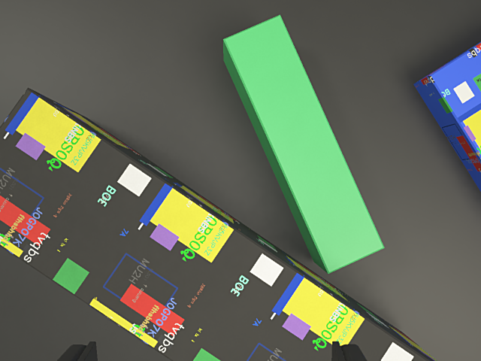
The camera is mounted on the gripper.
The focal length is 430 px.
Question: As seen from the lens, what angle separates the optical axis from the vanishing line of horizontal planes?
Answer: 88 deg

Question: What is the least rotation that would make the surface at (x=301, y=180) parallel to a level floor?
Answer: 0 deg

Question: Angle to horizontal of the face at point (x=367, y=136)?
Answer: 0 deg

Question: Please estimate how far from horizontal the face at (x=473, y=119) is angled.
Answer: 0 deg

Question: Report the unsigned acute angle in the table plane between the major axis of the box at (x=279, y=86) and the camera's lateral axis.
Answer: 66 deg

